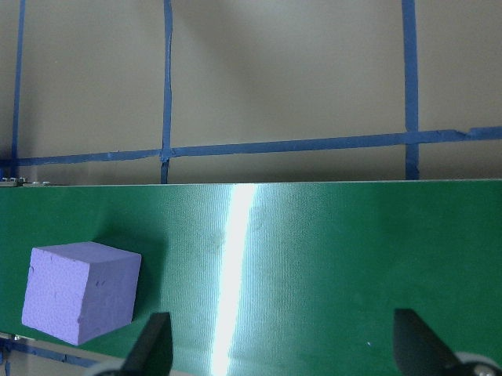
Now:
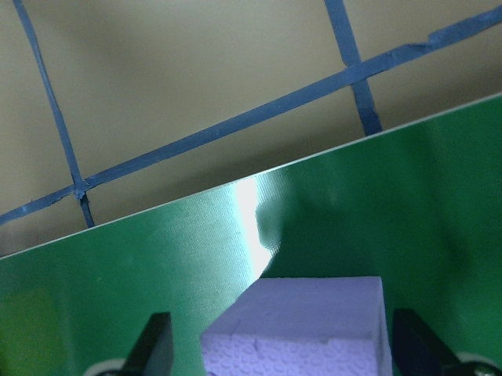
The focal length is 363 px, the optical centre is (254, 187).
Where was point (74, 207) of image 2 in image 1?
[154, 167]
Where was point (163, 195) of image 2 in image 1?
[233, 179]
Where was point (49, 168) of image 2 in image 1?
[144, 130]
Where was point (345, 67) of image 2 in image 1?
[405, 131]
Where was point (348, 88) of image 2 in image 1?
[403, 146]
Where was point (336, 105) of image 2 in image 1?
[391, 155]
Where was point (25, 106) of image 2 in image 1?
[142, 77]
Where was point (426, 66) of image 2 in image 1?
[462, 149]
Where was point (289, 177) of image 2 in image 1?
[355, 190]
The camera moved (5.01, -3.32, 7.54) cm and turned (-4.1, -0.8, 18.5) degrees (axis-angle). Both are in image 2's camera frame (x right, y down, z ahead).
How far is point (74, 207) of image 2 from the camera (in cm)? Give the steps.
Same point in image 1: (154, 167)
Lens distortion: small
Corrected for the turn = (154, 167) rotated by (4.1, 0.8, -18.5) degrees = (154, 173)
Shift in x = 154 − 74 = 80 px
Pixels from centre = 154 − 254 = -100 px
Depth = (focal length × move right − pixels from centre × move ahead) ÷ shift = (363 × 5.01 − (-100) × 7.54) ÷ 80 = (1818.63 − (-754)) ÷ 80 = 2572.63 ÷ 80 = 32.2 cm
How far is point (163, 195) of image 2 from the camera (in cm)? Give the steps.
Same point in image 1: (233, 179)
Lens distortion: small
Corrected for the turn = (233, 179) rotated by (4.1, 0.8, -18.5) degrees = (232, 160)
Shift in x = 232 − 163 = 69 px
Pixels from centre = 232 − 254 = -22 px
Depth = (focal length × move right − pixels from centre × move ahead) ÷ shift = (363 × 5.01 − (-22) × 7.54) ÷ 69 = (1818.63 − (-165.88)) ÷ 69 = 1984.51 ÷ 69 = 28.8 cm
